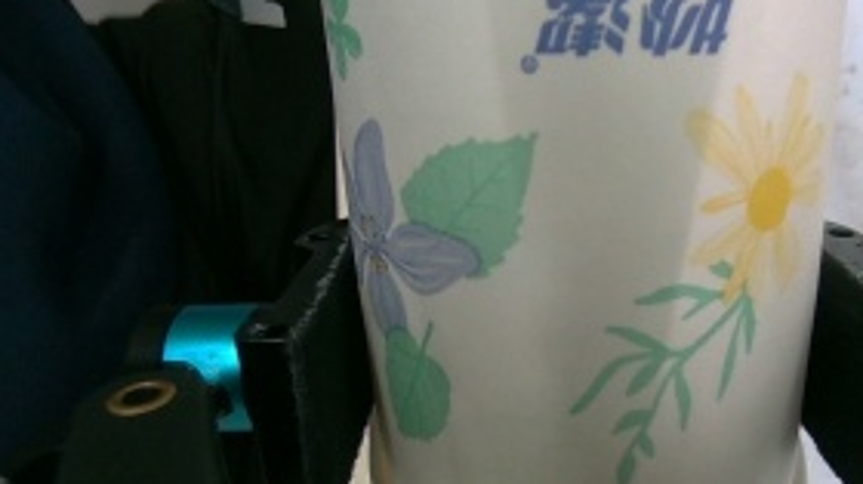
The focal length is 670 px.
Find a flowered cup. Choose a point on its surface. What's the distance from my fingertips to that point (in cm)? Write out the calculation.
Where the fingertips would meet: at (573, 349), depth: about 11.2 cm
Flowered cup: at (587, 75), depth: about 6.4 cm
Forward = object depth - fingertip depth = 6.4 - 11.2 = -4.8 cm
Right of the fingertips: about -0.3 cm
Down from the fingertips: about -3.0 cm
Distance = sqrt(forward^2 + right^2 + down^2) = sqrt((-4.8)^2 + (-0.3)^2 + (-3.0)^2) = 5.7 cm
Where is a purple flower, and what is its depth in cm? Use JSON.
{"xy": [414, 251], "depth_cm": 7.5}
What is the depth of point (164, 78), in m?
0.316
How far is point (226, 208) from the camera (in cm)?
31.2
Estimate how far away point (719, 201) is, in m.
0.070
